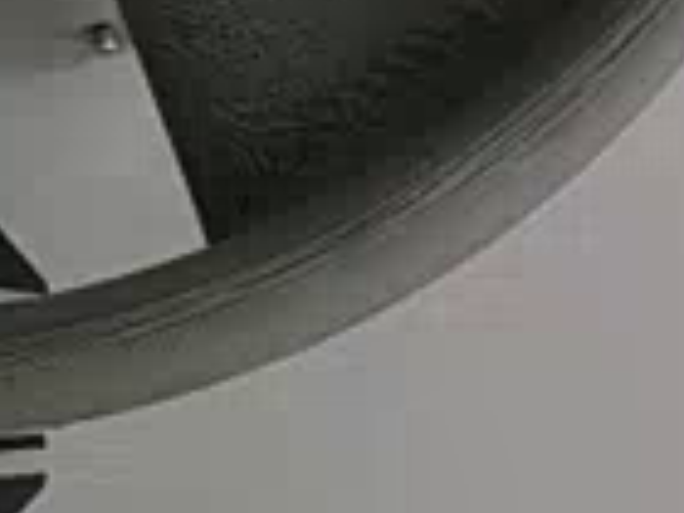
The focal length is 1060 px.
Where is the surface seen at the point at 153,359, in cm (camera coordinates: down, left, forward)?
(1.2, 2.1, 12.4)

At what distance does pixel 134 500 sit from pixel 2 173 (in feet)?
0.365

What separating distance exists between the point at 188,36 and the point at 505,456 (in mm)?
223

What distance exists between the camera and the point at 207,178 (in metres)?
0.141

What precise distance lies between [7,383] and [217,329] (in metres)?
0.024

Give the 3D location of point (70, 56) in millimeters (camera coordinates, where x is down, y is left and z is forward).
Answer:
(-62, 85, 358)

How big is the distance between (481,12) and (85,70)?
0.784 feet

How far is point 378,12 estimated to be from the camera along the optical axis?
14.2cm

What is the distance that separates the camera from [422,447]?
1.095 ft

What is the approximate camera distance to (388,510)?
0.330 m

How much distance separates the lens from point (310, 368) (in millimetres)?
339

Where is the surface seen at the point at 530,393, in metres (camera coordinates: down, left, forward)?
(0.045, -0.061, 0.336)

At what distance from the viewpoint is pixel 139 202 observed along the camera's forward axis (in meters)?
0.349

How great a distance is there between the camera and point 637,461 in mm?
331

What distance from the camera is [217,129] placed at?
0.141 meters

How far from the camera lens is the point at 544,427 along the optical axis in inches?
13.15
